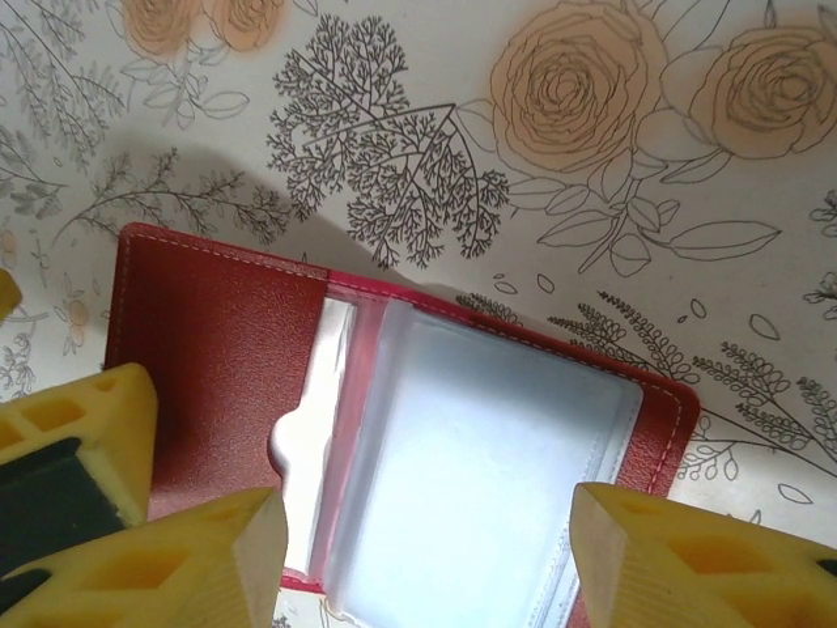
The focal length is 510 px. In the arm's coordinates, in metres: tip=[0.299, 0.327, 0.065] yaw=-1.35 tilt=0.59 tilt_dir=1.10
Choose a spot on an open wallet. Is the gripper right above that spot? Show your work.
Open wallet: pixel (211, 355)
Going straight down, the gripper lands at: (502, 439)
Error right in the picture ≈ -0.082 m
Error up in the picture ≈ 0.020 m
Picture right, in the arm's axes = (cos(yaw), sin(yaw)) = (cos(-1.35), sin(-1.35)) = (0.219, -0.976)
Picture up, in the arm's axes = (-sin(yaw), cos(yaw)) = (0.976, 0.219)
Move = error right × picture right + error up × picture up = -0.082 × (0.219, -0.976) + 0.020 × (0.976, 0.219) = (0.002, 0.084) m
New position = tip + move = (0.299, 0.327) + (0.002, 0.084) = (0.301, 0.411) m
Distance to move = √(0.002² + 0.084²) = 0.084 m
Lined up (within 0.02 m)? 0.084 ≥ 0.02, so no
